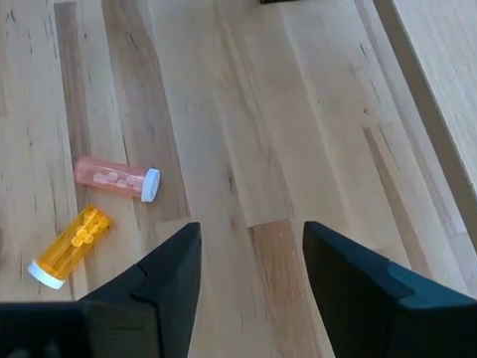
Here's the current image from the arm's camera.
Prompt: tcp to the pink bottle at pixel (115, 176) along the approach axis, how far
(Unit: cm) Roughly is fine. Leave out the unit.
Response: 15

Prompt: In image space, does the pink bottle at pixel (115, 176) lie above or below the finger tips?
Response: above

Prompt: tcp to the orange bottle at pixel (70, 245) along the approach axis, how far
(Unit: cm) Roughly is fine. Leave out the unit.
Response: 11

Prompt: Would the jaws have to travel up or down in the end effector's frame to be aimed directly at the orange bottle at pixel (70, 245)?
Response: down

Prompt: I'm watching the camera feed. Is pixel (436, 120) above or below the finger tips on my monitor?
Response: above

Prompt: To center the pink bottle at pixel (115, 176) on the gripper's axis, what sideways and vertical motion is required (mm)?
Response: left by 101; down by 33

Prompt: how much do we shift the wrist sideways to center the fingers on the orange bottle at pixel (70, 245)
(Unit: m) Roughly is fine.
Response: left by 0.13

